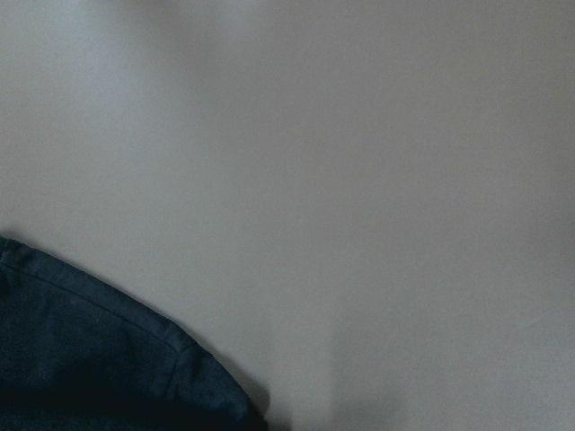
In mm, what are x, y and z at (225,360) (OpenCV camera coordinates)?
(-35, 83, 235)

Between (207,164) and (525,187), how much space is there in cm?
20.5

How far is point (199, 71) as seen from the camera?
0.30m

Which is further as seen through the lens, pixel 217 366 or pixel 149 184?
pixel 149 184

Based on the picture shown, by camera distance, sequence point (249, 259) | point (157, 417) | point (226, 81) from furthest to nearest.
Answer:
point (226, 81) > point (249, 259) > point (157, 417)

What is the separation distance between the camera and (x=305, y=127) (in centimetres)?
28.4

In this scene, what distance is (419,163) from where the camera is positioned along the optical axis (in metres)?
0.27

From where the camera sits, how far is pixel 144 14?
32.1 cm

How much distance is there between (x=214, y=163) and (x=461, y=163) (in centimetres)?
16.2

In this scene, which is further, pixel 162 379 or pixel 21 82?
pixel 21 82

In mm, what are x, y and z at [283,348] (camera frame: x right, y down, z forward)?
(-3, 77, 236)

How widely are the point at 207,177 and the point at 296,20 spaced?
0.468 feet

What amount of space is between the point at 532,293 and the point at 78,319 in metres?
0.26

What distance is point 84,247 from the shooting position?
258mm

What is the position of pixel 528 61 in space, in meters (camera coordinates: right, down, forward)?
(0.171, -0.109, 0.295)

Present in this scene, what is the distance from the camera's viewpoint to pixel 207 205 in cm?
26.6

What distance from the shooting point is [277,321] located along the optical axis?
241 mm

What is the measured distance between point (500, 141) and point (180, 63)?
23.0cm

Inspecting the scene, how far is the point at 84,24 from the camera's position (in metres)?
0.32

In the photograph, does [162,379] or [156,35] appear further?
[156,35]

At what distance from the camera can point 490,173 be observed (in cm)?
26.7

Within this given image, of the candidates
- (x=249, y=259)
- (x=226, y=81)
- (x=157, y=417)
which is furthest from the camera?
(x=226, y=81)

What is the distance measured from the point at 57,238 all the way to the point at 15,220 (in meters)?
0.03
